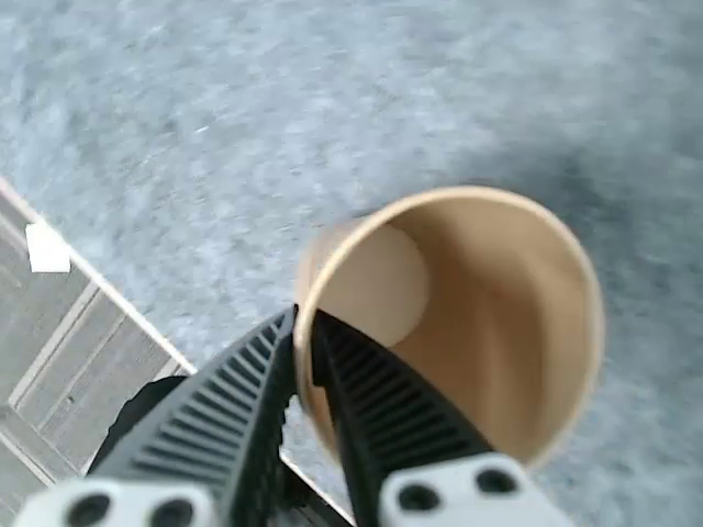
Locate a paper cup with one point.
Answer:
(493,317)

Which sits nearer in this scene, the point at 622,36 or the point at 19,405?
the point at 622,36

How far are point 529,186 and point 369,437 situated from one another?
0.121 meters

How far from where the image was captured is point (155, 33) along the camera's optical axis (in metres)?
0.173

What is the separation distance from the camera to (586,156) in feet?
0.558

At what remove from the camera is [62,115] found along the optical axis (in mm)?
184

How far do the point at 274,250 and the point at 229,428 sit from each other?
0.342 feet

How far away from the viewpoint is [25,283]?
1096 mm

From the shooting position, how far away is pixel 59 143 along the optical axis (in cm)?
18.6

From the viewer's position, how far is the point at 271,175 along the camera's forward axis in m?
0.182

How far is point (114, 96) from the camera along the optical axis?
180 millimetres

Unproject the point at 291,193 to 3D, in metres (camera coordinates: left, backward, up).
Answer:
(0.018, -0.182, 0.024)

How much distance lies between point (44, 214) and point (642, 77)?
22.2 cm

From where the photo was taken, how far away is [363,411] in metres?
0.092

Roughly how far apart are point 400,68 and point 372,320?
0.088 meters

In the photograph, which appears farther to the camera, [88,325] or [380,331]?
[88,325]

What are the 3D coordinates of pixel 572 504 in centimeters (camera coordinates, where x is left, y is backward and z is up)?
(-9.4, -20.5, -10.1)
